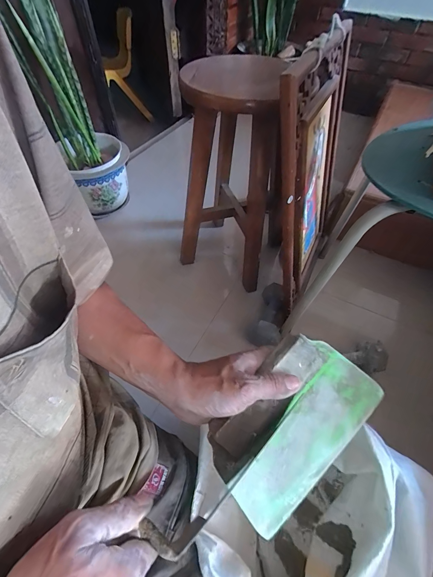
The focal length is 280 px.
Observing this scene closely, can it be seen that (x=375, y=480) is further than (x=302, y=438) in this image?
Yes

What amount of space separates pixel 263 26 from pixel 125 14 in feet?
2.545

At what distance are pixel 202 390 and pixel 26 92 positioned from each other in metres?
0.265

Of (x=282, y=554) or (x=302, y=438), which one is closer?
(x=302, y=438)

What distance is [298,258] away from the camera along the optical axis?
0.662 metres

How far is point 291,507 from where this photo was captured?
1.003 ft

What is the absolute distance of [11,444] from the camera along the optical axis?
0.635 ft

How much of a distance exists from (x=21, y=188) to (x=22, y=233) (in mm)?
30

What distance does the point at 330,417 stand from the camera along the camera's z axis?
0.319 m

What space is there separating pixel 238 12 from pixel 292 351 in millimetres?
2033

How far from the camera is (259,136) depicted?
0.556 meters

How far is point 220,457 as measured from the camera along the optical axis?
28.8 cm

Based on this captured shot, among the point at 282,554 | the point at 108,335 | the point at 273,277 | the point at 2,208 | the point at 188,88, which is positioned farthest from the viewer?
the point at 273,277

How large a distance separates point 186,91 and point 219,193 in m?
0.339

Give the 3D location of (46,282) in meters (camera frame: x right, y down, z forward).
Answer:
(-0.138, -0.005, 0.226)

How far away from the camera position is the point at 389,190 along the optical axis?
1.346 ft

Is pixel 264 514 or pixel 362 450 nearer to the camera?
pixel 264 514

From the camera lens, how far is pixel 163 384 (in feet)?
0.896

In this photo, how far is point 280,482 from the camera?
0.996 ft

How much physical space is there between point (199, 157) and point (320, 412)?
1.971 ft

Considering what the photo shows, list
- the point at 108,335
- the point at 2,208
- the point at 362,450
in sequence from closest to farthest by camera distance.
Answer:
the point at 2,208 → the point at 108,335 → the point at 362,450

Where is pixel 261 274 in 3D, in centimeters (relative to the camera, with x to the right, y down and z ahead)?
(15.8, -4.9, 97.5)

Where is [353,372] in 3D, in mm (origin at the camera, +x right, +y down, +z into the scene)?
(162, 99, 329)
